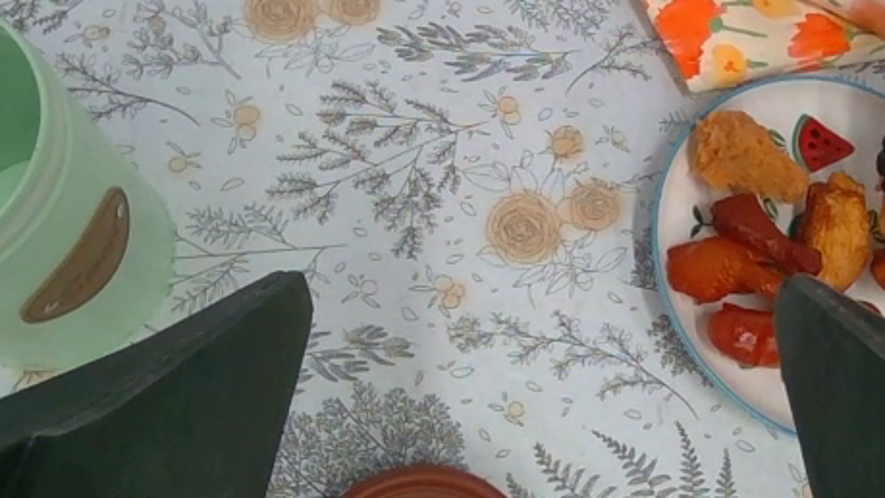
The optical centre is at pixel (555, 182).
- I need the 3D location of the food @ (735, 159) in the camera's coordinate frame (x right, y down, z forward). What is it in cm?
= (9.3, -1.2, 42.8)
